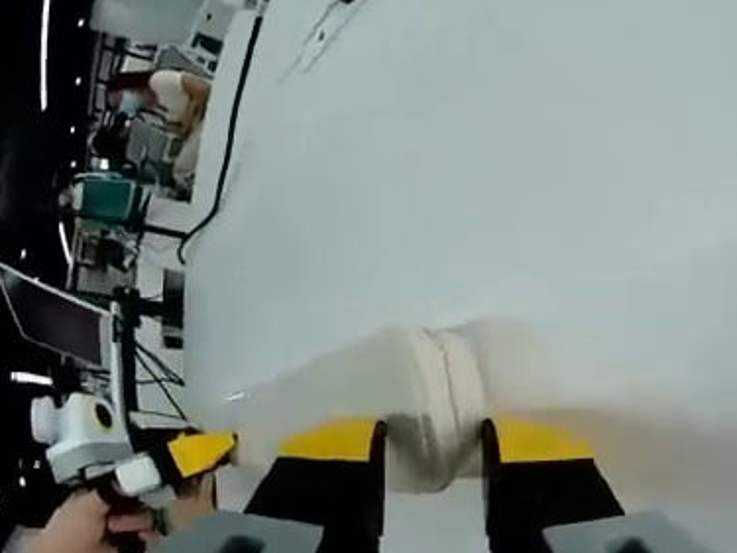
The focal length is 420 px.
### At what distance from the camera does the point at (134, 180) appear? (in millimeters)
1651 millimetres

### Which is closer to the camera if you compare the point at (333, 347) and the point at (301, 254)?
the point at (333, 347)

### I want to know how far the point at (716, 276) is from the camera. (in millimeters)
79 millimetres

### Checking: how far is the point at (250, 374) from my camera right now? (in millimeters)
343 millimetres

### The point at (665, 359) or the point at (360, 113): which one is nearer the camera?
the point at (665, 359)

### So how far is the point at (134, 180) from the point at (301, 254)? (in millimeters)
1768 millimetres

